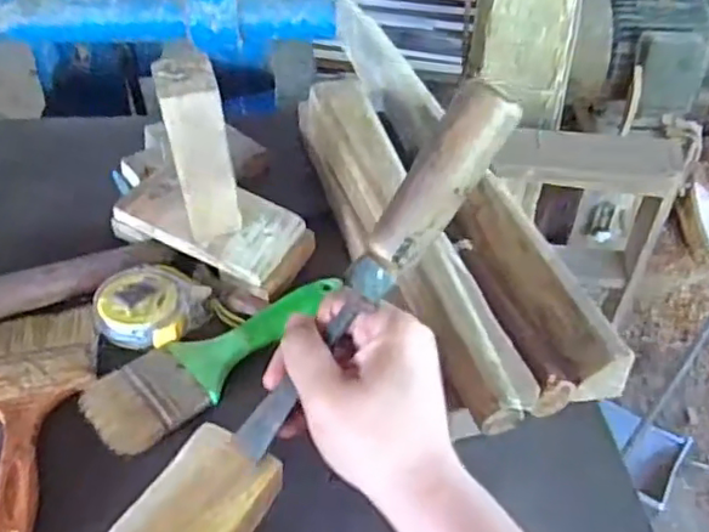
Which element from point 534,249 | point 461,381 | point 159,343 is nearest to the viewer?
point 461,381

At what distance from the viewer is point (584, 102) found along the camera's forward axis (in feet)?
4.938

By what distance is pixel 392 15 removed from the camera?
2.611 meters

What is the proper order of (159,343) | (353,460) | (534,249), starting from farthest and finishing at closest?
(534,249) > (159,343) > (353,460)

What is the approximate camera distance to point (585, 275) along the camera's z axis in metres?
1.582

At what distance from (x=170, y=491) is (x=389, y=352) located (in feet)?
0.456

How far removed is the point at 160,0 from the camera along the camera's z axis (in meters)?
0.374

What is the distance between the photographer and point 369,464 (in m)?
0.348

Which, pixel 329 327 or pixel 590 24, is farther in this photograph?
pixel 590 24

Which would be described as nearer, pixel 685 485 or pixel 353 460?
pixel 353 460

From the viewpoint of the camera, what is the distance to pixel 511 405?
1.334ft

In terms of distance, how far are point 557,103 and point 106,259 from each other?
0.963m

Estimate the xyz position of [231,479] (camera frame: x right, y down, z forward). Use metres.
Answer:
(-0.067, 0.115, 0.389)

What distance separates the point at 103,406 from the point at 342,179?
9.97 inches

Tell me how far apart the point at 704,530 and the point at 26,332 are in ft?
4.079

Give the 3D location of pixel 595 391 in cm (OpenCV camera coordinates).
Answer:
(15.6, 8.2, 47.2)

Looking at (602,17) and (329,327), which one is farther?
(602,17)

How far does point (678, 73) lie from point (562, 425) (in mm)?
1108

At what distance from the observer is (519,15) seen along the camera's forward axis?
3.892 ft

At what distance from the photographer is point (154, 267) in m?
0.536

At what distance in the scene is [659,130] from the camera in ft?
4.690

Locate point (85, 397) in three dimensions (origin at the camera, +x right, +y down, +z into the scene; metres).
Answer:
(-0.173, 0.085, 0.461)

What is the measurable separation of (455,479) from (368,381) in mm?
62
